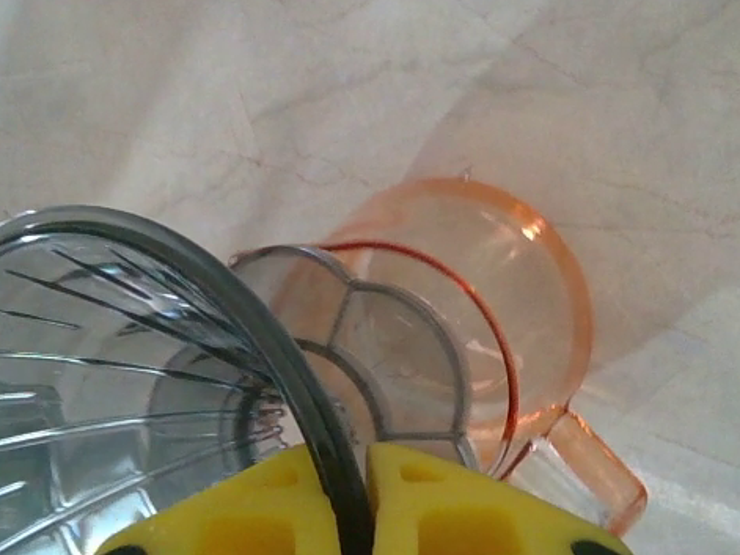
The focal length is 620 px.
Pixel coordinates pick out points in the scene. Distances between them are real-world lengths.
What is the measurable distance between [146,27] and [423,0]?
0.433 ft

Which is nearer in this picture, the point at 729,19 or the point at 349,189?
the point at 729,19

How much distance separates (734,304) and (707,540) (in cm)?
8.3

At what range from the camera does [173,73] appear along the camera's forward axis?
27.2cm

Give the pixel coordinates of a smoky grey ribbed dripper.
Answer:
[76,403]

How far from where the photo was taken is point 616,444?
8.98 inches

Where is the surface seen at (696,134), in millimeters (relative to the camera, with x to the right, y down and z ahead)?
(106, -47, 203)

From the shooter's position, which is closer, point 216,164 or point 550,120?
point 550,120

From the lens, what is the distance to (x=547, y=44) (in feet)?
0.704

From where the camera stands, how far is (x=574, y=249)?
22.2 cm

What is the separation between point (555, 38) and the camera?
213mm

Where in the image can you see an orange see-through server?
(501, 324)

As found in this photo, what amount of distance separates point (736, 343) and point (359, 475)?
0.178 metres

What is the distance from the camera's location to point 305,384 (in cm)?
8.0

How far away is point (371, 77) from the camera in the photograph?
23.9 centimetres

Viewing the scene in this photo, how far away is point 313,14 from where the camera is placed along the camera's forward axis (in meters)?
0.244

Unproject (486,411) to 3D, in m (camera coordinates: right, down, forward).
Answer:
(0.042, 0.048, 0.230)

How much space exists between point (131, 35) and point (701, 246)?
25.3cm
